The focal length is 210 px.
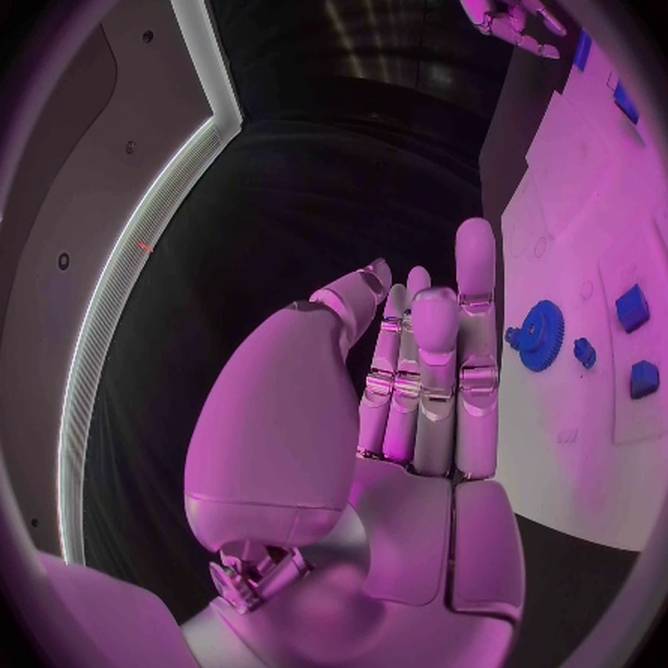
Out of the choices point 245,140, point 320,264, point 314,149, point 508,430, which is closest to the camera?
point 508,430

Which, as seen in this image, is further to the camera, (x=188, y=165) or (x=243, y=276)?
(x=188, y=165)

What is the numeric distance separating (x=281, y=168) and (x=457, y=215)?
897mm

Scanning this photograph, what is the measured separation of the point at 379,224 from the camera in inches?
26.90

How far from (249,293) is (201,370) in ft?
0.986

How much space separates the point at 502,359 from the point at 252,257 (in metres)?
0.842

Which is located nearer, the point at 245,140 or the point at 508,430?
the point at 508,430

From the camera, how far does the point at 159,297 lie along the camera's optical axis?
0.898 m

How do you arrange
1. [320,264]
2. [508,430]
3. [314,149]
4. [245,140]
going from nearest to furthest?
[508,430] → [320,264] → [314,149] → [245,140]

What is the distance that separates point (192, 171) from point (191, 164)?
0.060 meters

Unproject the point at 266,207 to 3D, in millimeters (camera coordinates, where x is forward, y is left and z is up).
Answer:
(867, 322, 477)

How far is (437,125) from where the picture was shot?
2.680ft

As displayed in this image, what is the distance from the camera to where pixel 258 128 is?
4.282ft

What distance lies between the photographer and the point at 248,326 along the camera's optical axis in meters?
0.679

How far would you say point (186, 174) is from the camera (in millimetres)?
1268

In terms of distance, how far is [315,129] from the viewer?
1046 mm

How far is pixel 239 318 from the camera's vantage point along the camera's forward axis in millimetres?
700

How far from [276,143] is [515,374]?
4.971 ft

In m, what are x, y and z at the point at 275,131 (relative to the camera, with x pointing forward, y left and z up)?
(1.187, 0.441, 1.193)

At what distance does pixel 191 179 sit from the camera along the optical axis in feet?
4.282

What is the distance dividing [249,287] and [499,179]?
2.669 feet

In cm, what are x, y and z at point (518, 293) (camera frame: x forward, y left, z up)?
(20.2, -24.8, 4.5)
